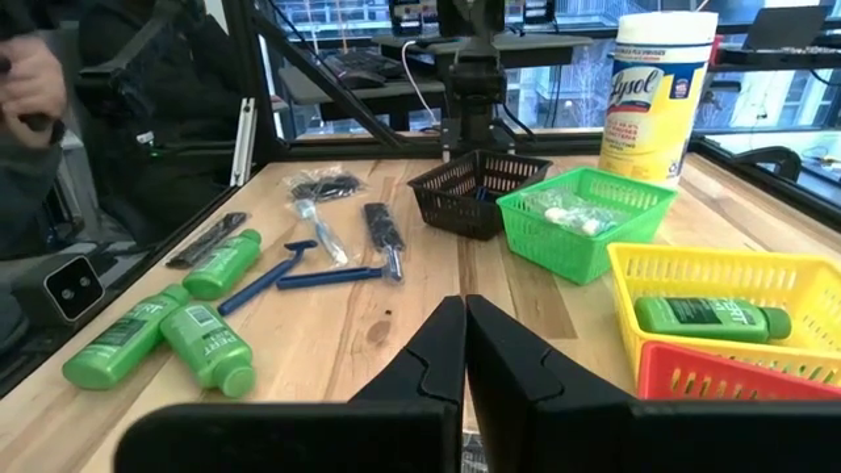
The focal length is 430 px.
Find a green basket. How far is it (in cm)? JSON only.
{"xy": [570, 254], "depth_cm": 36.8}
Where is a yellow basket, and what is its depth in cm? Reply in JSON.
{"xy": [790, 281], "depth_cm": 31.2}
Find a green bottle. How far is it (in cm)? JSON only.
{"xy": [107, 360], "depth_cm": 28.5}
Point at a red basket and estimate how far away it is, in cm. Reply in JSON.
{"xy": [685, 373], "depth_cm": 22.9}
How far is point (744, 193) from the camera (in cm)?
55.4
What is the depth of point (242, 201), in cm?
58.5
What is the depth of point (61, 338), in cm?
33.7
